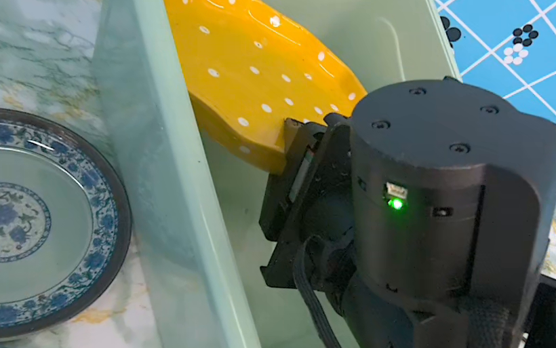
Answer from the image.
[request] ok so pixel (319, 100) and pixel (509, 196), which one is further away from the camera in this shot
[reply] pixel (319, 100)
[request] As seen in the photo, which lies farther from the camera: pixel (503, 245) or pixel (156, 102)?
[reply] pixel (156, 102)
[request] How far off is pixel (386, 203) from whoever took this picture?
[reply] 13 cm
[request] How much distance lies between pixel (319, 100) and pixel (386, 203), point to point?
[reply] 26 cm
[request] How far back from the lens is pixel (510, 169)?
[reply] 12 cm
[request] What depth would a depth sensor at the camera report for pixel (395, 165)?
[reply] 13 cm
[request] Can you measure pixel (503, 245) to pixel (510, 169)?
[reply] 2 cm
